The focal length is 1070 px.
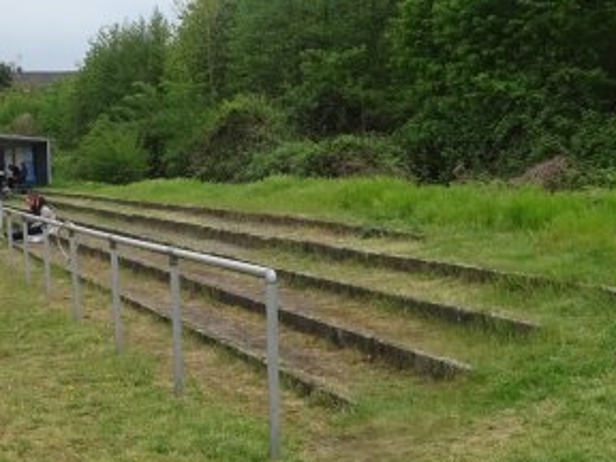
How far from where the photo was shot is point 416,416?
650 cm

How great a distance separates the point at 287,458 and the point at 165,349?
361cm

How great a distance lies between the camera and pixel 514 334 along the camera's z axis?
7.57 metres

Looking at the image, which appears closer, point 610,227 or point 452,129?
point 610,227

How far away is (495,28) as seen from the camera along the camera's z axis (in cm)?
2895

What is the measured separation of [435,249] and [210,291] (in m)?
2.39

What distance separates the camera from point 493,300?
851 cm

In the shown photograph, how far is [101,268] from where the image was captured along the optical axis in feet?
51.3

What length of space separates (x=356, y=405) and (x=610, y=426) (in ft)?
5.33

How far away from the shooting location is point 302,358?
8214mm

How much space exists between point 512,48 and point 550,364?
2284 centimetres

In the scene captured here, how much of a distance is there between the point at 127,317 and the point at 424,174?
61.4ft

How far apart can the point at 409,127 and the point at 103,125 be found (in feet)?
64.5

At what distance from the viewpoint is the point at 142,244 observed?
8678 millimetres

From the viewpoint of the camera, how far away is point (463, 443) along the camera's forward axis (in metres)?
5.89

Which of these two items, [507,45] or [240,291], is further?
[507,45]

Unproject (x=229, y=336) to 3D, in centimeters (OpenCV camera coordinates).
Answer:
(-68, 91, 926)

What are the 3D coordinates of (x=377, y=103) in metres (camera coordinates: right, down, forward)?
(2.21, -4.15, 35.27)

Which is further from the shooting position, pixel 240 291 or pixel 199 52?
pixel 199 52

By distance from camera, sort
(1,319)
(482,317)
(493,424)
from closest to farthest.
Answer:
1. (493,424)
2. (482,317)
3. (1,319)

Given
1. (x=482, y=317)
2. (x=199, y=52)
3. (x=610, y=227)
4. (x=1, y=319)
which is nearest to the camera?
(x=482, y=317)

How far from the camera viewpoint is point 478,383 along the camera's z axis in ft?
22.3

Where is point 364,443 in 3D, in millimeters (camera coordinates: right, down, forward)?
(311, 1203, 6169)
